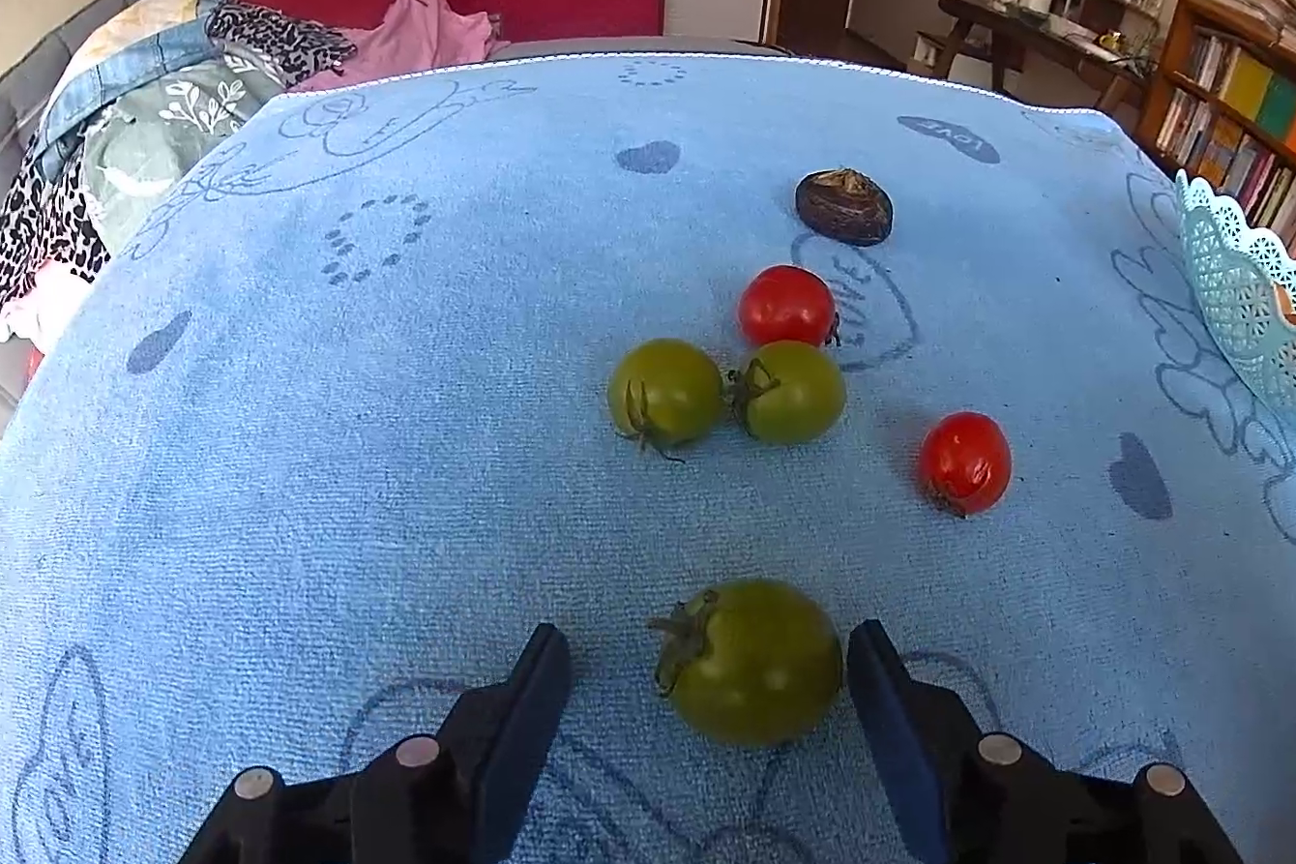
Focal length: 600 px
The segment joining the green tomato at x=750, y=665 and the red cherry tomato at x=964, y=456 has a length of 8.3 cm.
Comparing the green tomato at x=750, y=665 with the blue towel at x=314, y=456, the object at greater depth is the blue towel.
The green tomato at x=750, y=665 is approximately 3.5 cm in width.
